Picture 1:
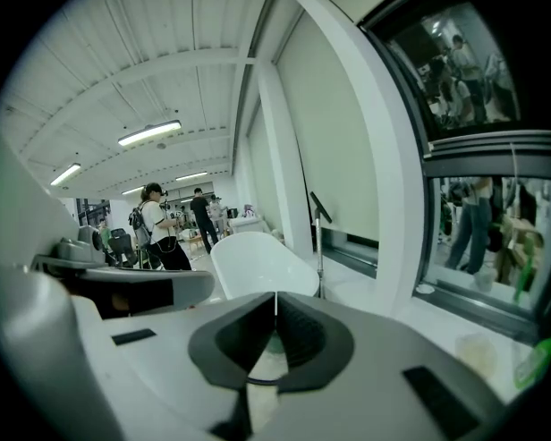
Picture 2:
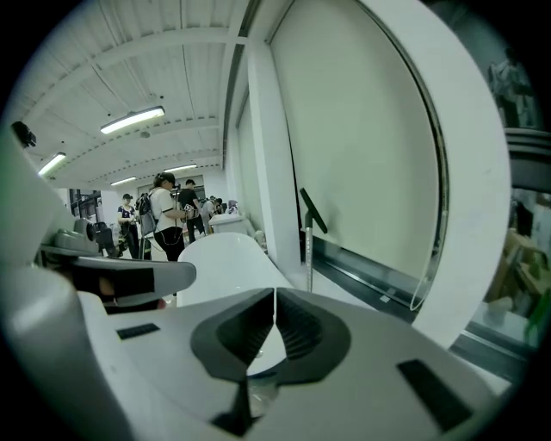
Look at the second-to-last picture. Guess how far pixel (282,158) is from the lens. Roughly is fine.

Approximately 1123 mm.

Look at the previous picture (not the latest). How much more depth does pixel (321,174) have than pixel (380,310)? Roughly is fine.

Approximately 555 mm.

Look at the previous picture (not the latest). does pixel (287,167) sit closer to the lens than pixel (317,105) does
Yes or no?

No.

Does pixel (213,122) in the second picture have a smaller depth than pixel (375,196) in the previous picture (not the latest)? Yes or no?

No.

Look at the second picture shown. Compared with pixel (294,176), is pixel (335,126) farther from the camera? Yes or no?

No.

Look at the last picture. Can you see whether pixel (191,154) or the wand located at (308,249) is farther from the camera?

Pixel (191,154).

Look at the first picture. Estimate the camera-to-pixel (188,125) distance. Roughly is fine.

Approximately 2301 mm.

